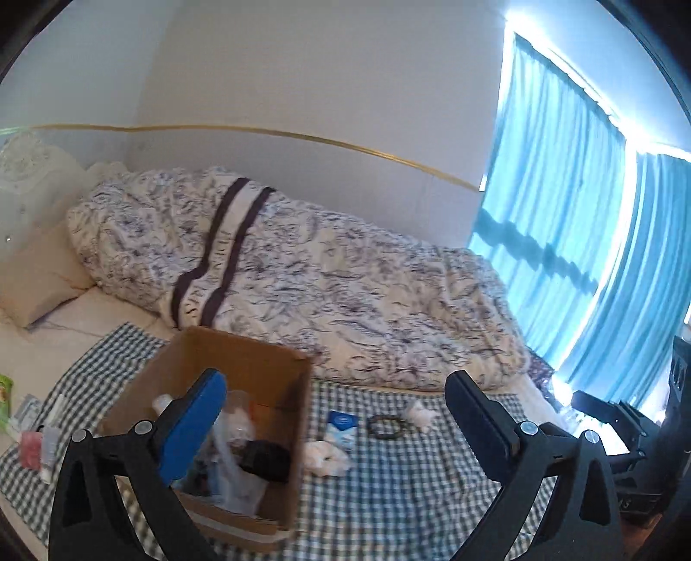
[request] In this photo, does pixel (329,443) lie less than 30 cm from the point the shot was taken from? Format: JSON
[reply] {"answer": false}
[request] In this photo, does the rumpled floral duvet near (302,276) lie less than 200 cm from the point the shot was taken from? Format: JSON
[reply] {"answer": true}
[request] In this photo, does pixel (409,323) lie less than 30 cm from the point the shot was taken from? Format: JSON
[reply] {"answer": false}
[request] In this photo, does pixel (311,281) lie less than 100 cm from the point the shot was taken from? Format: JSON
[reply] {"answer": true}
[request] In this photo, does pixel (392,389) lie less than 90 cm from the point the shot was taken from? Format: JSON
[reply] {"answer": true}
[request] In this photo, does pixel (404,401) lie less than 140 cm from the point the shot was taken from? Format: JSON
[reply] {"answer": true}
